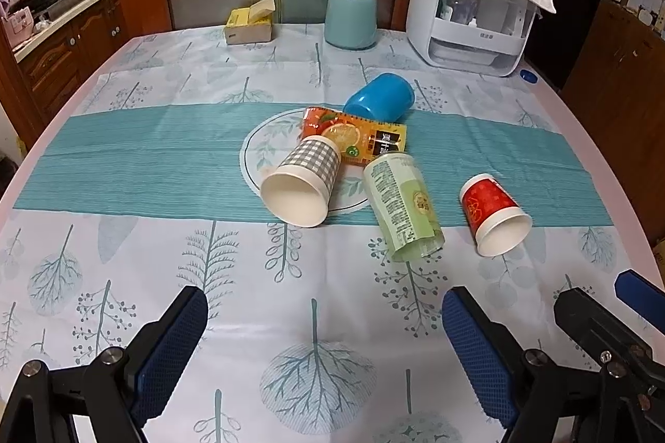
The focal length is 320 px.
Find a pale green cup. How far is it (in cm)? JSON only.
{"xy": [401, 206], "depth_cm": 30.1}
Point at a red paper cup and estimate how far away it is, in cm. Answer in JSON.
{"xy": [494, 211], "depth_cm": 29.8}
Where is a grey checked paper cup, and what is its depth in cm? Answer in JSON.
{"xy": [302, 180], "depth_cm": 29.7}
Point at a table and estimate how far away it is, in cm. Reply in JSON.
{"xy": [64, 320], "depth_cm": 24.8}
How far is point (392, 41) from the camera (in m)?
0.677
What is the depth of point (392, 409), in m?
0.232
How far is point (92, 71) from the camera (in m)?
1.324
